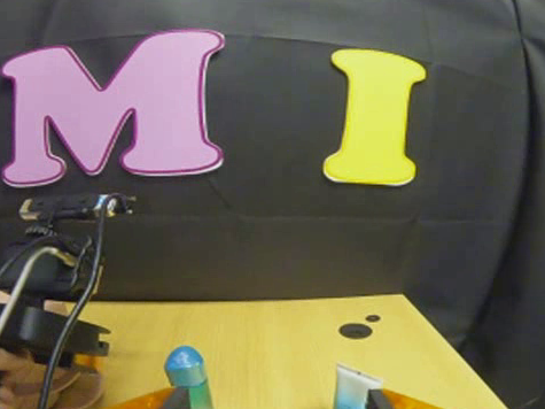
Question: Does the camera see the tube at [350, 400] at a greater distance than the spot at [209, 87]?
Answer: nope

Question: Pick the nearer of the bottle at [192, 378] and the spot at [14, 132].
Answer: the bottle at [192, 378]

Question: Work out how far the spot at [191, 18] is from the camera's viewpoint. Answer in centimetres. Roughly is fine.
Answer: 53 cm

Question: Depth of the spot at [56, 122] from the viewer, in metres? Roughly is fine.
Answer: 0.51 m

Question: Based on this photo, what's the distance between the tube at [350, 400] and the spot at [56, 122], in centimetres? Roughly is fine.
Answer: 60 cm

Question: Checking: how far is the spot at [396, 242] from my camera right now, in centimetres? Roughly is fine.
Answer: 66 cm

